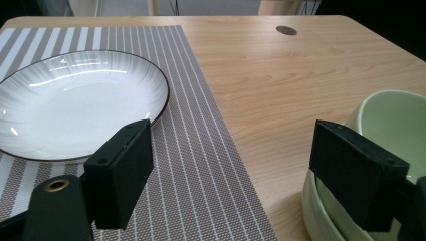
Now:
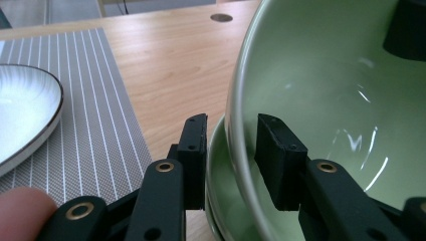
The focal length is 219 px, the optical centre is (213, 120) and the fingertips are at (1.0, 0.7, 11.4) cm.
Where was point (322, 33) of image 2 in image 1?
out of view
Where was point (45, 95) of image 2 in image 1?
[147, 82]
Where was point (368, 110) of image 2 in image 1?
out of view
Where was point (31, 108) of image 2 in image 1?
[135, 92]
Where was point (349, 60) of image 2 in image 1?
out of view
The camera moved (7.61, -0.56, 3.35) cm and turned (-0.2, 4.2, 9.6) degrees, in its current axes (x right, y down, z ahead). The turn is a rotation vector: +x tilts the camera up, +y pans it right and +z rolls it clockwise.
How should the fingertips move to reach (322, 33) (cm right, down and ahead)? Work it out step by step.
Match in image 1: out of view, so can't triangulate
Depth ~ 12.1 cm
Right of the camera = (x - centre x) * depth / focal length = (322 - 213) * 12.1 / 219 = 6.0 cm
Down from the camera = (y - centre y) * depth / focal length = (33 - 120) * 12.1 / 219 = -4.8 cm
Offset = (right, down, depth) - fingertips = (6.0, -4.8, 12.1) - (1.0, 0.7, 11.4) = (5.0, -5.5, 0.7) cm
If I closed now, would that point be between the fingertips? no
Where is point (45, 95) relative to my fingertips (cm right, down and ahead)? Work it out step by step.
Match in image 1: (147, 82)
Lens distortion: small
Corrected for the turn = (147, 82) rotated by (0.2, -4.2, -9.6) degrees = (123, 93)
Parallax in x = 123 - 45 = 78 px
Pixels from centre = 123 - 213 = -90 px
Depth = (focal length * move right - pixels from centre * move ahead) / parallax = (219 * 7.61 - (-90) * 3.35) / 78 = (1666.59 - (-301.5)) / 78 = 1968.09 / 78 = 25.2 cm
Right of the camera ~ -19.5 cm
Down from the camera ~ -2.9 cm
Offset = (right, down, depth) - fingertips = (-19.5, -2.9, 25.2) - (1.0, 0.7, 11.4) = (-20.5, -3.6, 13.8) cm
If I closed now, would that point be between the fingertips? no
